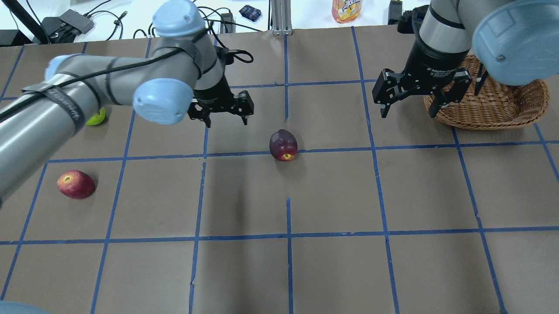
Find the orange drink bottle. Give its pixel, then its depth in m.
(343, 11), 1.147 m
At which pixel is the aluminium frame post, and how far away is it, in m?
(281, 9), 0.973 m
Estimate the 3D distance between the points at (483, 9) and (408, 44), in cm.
80.2
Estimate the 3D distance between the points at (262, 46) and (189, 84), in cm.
65.6
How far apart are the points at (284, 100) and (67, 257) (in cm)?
73.6
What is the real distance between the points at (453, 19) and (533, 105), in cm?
68.7
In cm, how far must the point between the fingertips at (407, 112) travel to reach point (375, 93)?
8.9
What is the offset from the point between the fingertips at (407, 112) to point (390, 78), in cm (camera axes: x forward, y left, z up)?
-9.1, 6.5, 4.3
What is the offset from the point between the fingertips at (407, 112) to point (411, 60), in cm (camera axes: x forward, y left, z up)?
-11.6, 4.1, 6.4
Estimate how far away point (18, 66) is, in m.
1.089
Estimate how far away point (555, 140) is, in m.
0.859
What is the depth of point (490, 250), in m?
0.745
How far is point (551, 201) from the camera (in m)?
0.787
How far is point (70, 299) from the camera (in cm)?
74.8
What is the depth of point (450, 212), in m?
0.791
